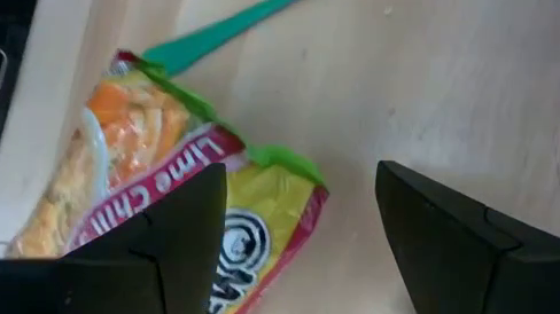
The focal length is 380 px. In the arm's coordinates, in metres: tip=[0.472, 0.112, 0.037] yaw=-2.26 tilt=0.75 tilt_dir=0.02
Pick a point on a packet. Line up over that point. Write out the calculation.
Packet: pixel (251, 201)
Spot straight below the gripper: (334, 183)
Offset right in the image ≈ -0.023 m
Offset up in the image ≈ -0.006 m
Image right, in the arm's axes = (cos(yaw), sin(yaw)) = (cos(-2.26), sin(-2.26)) = (-0.636, -0.772)
Image up, in the arm's axes = (-sin(yaw), cos(yaw)) = (0.772, -0.636)
Move = offset right × image right + offset up × image up = -0.023 × (-0.636, -0.772) + (-0.006) × (0.772, -0.636) = (0.010, 0.022) m
Goal = tip + move = (0.472, 0.112) + (0.010, 0.022) = (0.482, 0.134) m
Length of the move = √(0.010² + 0.022²) = 0.024 m
Lined up to begin with (within 0.02 m)? 0.024 ≥ 0.02, so no
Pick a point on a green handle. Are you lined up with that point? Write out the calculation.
Green handle: pixel (251, 18)
Spot straight below the gripper: (334, 183)
Offset right in the image ≈ -0.044 m
Offset up in the image ≈ 0.074 m
Image right, in the arm's axes = (cos(yaw), sin(yaw)) = (cos(-2.26), sin(-2.26)) = (-0.636, -0.772)
Image up, in the arm's axes = (-sin(yaw), cos(yaw)) = (0.772, -0.636)
Move = offset right × image right + offset up × image up = -0.044 × (-0.636, -0.772) + 0.074 × (0.772, -0.636) = (0.085, -0.013) m
Goal = tip + move = (0.472, 0.112) + (0.085, -0.013) = (0.557, 0.099) m
Length of the move = √(0.085² + (-0.013)²) = 0.086 m
Lined up (within 0.02 m)? 0.086 ≥ 0.02, so no
